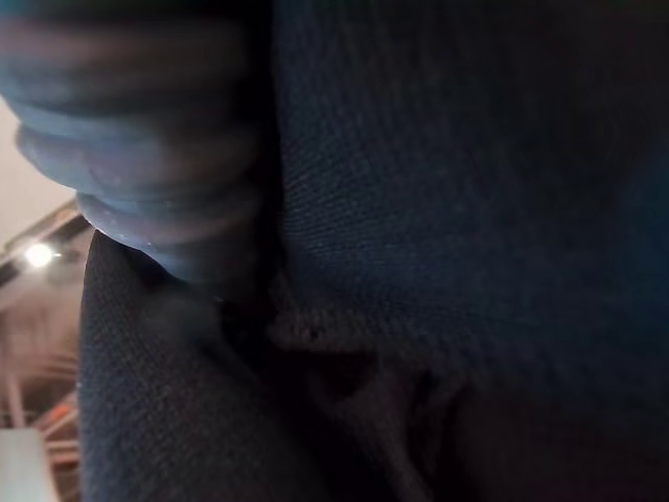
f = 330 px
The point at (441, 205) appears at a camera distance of 0.062 metres.
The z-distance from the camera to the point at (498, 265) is 0.063 metres.
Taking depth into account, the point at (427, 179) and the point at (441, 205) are 0.006 metres apart.
